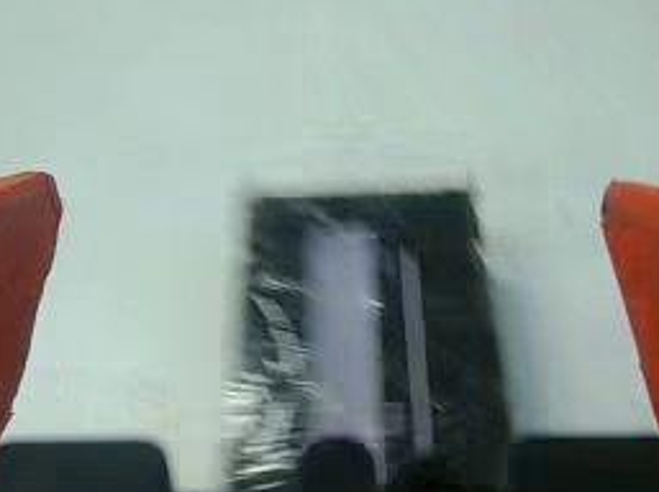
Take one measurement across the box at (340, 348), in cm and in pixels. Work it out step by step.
Real size ≈ 5.6 cm
Opposite edges: (239, 348), (496, 348)
Apparent size = 496 − 239 = 257 px
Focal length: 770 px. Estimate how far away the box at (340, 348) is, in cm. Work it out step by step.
Depth = focal length × real size ÷ apparent size = 770 × 5.6 ÷ 257 = 16.8 cm
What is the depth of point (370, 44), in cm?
26.8
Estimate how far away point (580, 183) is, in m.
0.221
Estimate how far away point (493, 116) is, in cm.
24.0
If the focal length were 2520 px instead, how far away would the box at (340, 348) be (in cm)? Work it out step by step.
Depth = focal length × real size ÷ apparent size = 2520 × 5.6 ÷ 257 = 54.9 cm
